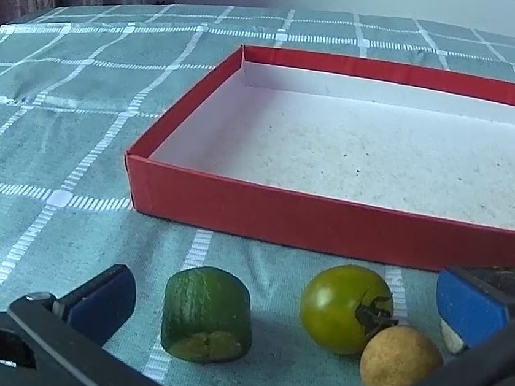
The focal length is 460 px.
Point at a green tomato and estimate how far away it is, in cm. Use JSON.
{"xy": [346, 308], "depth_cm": 15.1}
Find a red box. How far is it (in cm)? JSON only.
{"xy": [398, 228], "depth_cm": 19.0}
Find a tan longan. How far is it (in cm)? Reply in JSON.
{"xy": [399, 360], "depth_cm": 13.6}
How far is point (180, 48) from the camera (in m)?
0.458
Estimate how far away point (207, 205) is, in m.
0.210
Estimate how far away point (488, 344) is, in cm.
7.3
